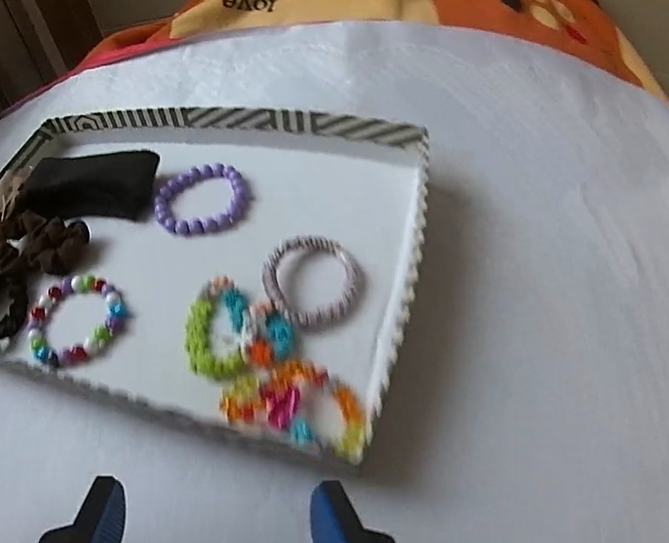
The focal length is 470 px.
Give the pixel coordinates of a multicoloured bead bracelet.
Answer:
[77, 323]

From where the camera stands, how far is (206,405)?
22.5cm

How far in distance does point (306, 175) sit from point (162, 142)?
13.4 cm

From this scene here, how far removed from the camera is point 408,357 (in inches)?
9.73

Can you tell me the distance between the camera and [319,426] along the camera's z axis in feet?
0.71

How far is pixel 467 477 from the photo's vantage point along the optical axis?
0.670ft

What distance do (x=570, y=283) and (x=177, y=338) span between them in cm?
25.2

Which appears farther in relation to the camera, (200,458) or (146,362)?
(146,362)

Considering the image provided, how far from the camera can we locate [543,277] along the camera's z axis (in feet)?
0.94

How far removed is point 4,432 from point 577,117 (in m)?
0.50

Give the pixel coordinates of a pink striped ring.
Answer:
[315, 281]

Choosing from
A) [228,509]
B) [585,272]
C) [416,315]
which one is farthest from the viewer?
[585,272]

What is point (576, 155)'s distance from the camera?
351 millimetres

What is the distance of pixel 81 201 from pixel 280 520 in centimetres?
26.6

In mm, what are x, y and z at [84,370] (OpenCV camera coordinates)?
(-144, 55, 238)

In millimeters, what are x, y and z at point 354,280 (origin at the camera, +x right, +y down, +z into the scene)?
(12, 5, 267)

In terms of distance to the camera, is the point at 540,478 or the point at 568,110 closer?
the point at 540,478

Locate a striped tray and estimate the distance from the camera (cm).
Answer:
(235, 118), 34.0 cm

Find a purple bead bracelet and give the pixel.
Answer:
[202, 202]

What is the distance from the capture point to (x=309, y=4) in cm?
41.7

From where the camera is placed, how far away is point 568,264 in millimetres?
295
